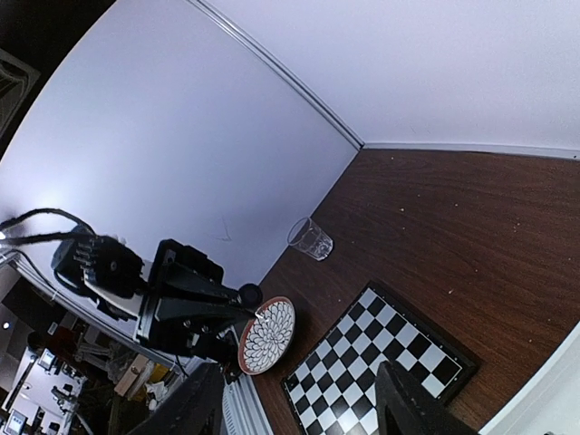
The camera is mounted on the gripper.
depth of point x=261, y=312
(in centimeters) That's 76.8 centimeters.
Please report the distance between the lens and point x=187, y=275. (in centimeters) Roughly 23.1 centimeters from the viewpoint.
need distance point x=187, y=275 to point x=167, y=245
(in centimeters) They're about 4.7 centimeters apart.
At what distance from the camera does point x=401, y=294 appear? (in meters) Roughly 0.505 meters from the viewpoint.
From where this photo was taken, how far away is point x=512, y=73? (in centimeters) 36.2 centimeters or so.
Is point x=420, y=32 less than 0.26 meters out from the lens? no
